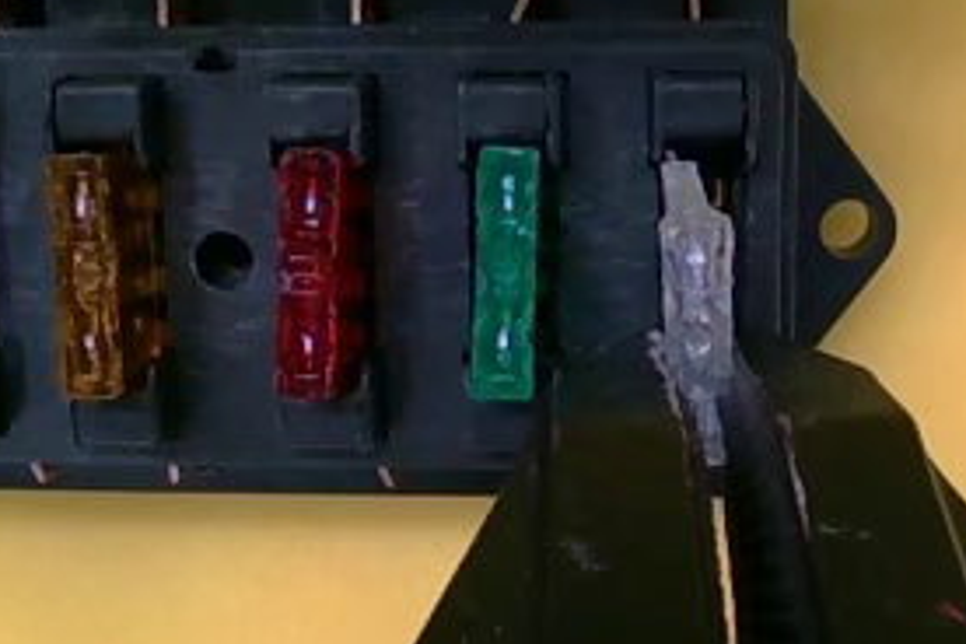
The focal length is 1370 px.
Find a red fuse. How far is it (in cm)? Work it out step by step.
Pixel: (316, 176)
Endpoints: (321, 148), (321, 397)
Apparent size = 397 - 148 = 249 px
Real size: about 2.1 cm
Distance from the camera = focal length * real size / apparent size = 1370 * 2.1 / 249 = 11.6 cm
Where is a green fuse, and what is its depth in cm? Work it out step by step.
Pixel: (505, 306)
Endpoints: (503, 401), (508, 149)
Apparent size = sqrt((508 - 503)^2 + (401 - 149)^2) = 252 px
Real size: about 2.1 cm
Distance from the camera = focal length * real size / apparent size = 1370 * 2.1 / 252 = 11.4 cm
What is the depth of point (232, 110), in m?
0.12
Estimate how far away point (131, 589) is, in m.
0.14
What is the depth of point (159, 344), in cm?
12.0
